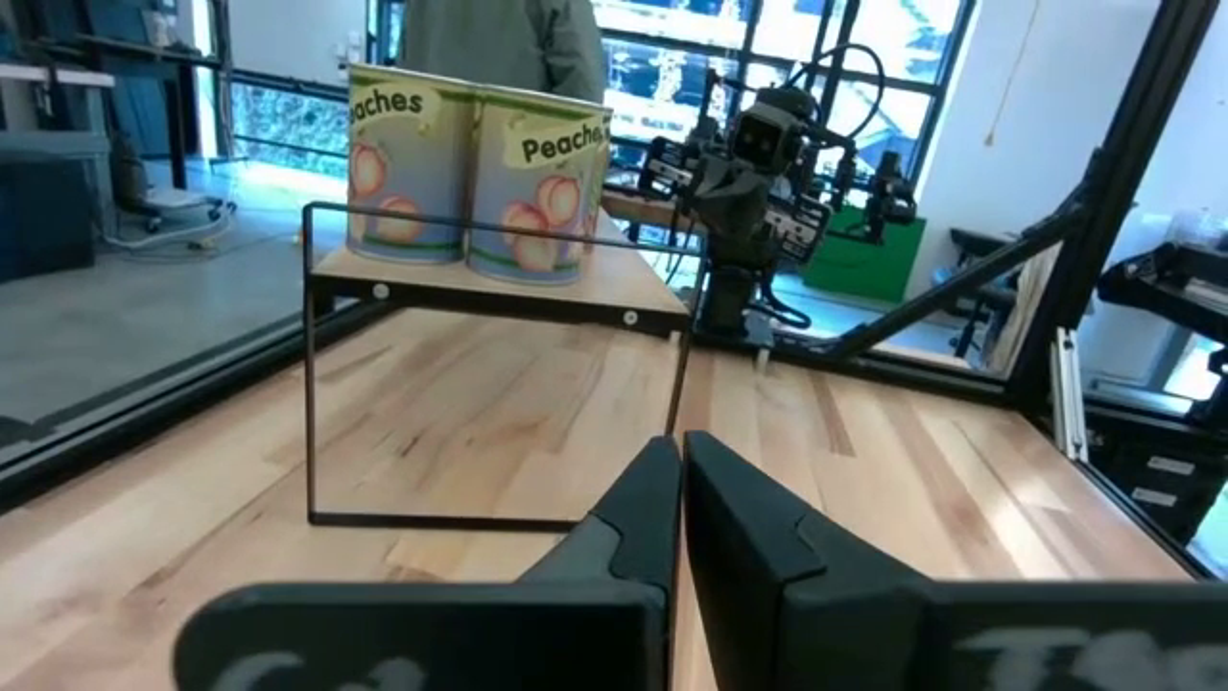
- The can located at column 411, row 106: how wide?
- Around 62 mm, I'd say.
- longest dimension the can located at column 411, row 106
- Around 95 mm long.
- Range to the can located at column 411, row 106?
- About 315 mm.
